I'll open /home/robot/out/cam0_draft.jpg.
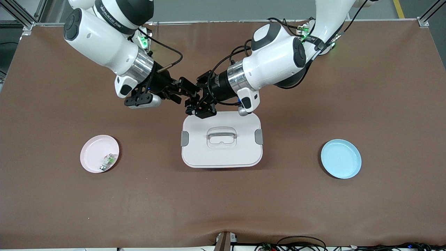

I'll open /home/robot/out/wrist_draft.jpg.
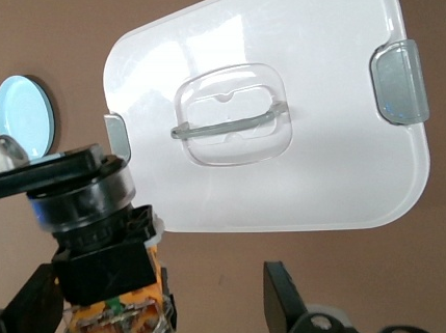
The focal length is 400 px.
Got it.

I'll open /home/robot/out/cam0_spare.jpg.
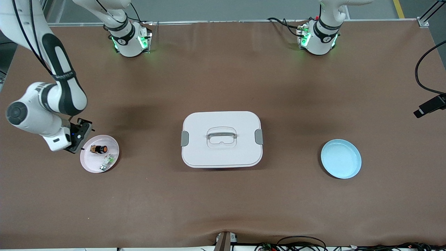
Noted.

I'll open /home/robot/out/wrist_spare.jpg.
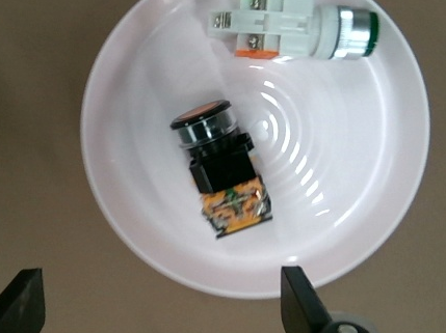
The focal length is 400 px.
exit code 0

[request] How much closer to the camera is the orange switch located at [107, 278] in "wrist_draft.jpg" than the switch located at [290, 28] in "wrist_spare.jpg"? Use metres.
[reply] 0.066 m
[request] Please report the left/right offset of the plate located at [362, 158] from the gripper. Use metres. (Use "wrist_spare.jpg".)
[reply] 0.108 m right
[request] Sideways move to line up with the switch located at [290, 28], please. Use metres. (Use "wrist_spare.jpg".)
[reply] 0.060 m right
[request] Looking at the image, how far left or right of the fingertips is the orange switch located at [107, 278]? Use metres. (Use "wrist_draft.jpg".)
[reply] 0.015 m left
